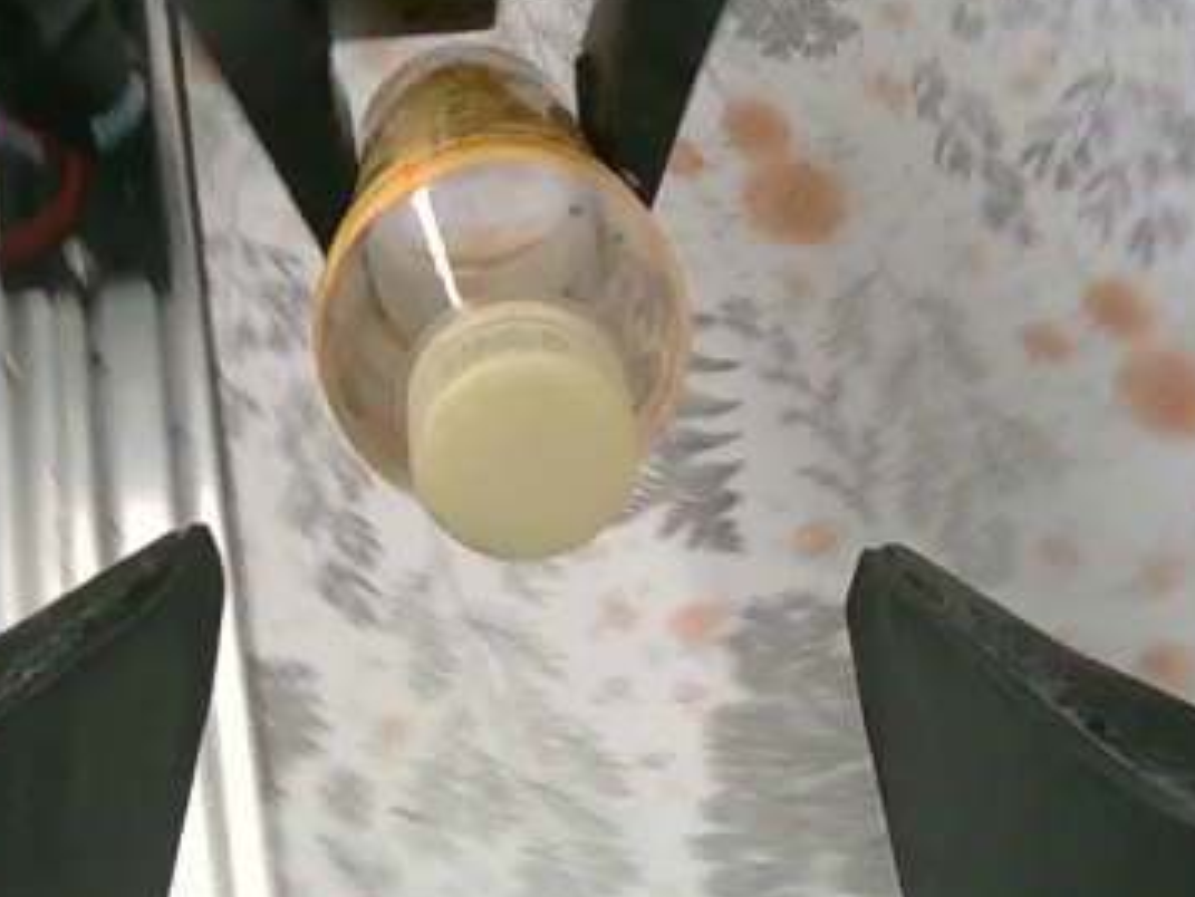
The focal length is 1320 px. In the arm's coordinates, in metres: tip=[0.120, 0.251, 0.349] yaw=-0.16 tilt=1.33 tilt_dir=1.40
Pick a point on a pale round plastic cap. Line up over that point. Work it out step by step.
Pale round plastic cap: pixel (523, 423)
Spot straight below the gripper: (512, 890)
Offset right in the image ~ -0.002 m
Offset up in the image ~ 0.022 m
Image right, in the arm's axes = (cos(yaw), sin(yaw)) = (cos(-0.16), sin(-0.16)) = (0.987, -0.159)
Image up, in the arm's axes = (-sin(yaw), cos(yaw)) = (0.159, 0.987)
Move = offset right * image right + offset up * image up = -0.002 * (0.987, -0.159) + 0.022 * (0.159, 0.987) = (0.002, 0.022) m
Goal = tip + move = (0.120, 0.251) + (0.002, 0.022) = (0.122, 0.273) m
Distance to move = sqrt(0.002**2 + 0.022**2) = 0.022 m
Lined up before moving (within 0.02 m)? 0.022 >= 0.02, so no
